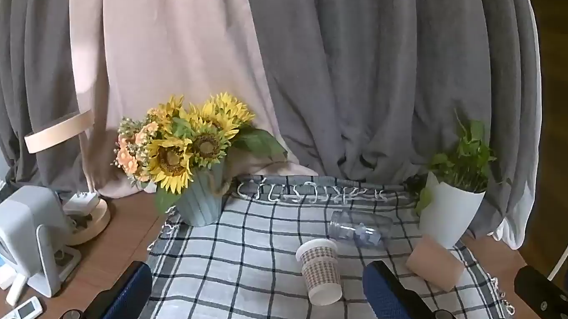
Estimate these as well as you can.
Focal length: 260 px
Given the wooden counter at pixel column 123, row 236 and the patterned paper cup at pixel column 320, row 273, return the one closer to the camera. the patterned paper cup
